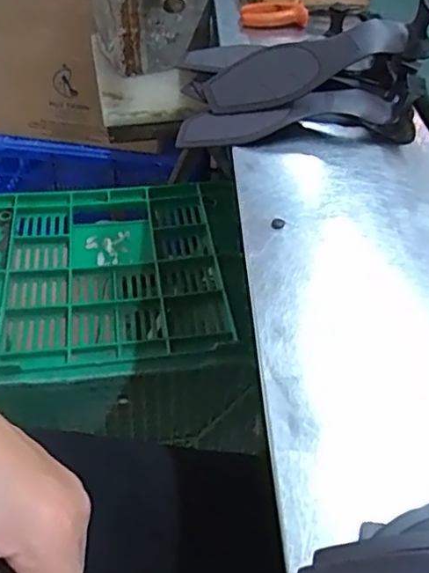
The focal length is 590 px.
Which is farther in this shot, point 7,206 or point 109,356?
point 7,206

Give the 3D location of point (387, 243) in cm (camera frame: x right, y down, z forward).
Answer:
(13.2, -3.4, 45.6)

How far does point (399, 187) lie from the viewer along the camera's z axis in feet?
1.679

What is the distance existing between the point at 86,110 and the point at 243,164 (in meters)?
0.998

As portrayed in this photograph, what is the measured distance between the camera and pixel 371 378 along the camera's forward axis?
37.6 centimetres

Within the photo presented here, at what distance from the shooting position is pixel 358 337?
39.6 cm

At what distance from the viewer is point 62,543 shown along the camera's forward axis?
0.240m

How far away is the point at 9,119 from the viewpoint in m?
1.461

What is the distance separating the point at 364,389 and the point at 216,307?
358 mm

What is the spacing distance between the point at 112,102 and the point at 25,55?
661 millimetres

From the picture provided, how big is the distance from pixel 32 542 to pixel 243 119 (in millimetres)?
446

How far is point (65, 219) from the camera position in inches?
32.31

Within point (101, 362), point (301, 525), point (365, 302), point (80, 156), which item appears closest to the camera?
point (301, 525)

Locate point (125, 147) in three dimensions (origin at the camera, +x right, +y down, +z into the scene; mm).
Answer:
(-227, -353, 1455)

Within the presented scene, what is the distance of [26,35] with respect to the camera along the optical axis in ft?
4.360

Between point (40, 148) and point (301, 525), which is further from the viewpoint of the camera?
point (40, 148)

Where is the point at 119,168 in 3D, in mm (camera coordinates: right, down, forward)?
(-244, -301, 1464)

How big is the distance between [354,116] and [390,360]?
0.266 meters

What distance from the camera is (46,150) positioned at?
148.0cm

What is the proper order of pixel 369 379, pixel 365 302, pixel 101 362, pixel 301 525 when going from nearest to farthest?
pixel 301 525 < pixel 369 379 < pixel 365 302 < pixel 101 362

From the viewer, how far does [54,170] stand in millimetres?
1504

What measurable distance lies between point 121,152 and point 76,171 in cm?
13.9

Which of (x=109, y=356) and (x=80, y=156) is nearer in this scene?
(x=109, y=356)
